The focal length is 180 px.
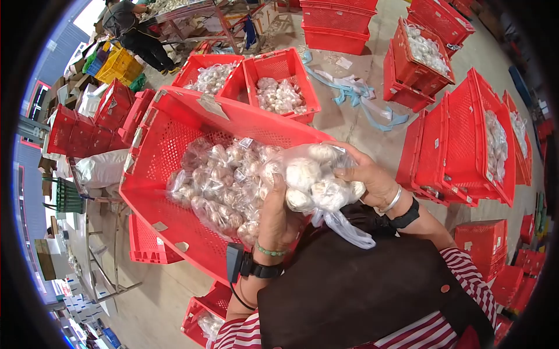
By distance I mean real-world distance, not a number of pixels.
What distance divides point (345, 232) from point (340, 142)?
0.155m

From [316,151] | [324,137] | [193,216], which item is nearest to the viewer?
[316,151]

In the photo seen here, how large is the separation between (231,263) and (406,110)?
1.651 m

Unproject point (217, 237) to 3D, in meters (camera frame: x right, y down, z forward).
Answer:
(-0.240, 0.215, 0.564)

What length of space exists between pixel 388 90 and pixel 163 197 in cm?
165.5

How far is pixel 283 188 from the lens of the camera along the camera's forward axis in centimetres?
26.8

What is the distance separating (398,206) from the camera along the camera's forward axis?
0.254m

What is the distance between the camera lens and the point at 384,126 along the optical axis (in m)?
1.251

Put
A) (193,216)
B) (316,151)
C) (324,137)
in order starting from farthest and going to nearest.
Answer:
(193,216)
(324,137)
(316,151)

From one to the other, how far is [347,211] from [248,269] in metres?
0.416

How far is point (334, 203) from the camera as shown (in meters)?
0.237

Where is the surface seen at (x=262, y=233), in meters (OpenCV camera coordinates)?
(-0.037, 0.092, 0.275)

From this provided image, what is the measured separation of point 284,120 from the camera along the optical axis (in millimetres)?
393

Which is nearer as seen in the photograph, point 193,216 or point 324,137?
point 324,137

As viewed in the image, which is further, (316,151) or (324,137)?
(324,137)

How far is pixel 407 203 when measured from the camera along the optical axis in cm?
25.1

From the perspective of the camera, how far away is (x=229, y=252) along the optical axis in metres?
0.266

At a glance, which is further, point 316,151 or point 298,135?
point 298,135

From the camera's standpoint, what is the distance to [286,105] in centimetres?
120.6

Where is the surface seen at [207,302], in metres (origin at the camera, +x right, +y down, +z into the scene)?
(-0.403, 0.649, 0.680)

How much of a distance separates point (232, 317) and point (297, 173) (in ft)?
1.033

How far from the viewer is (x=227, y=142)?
733 millimetres

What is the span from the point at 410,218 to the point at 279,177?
0.235 m
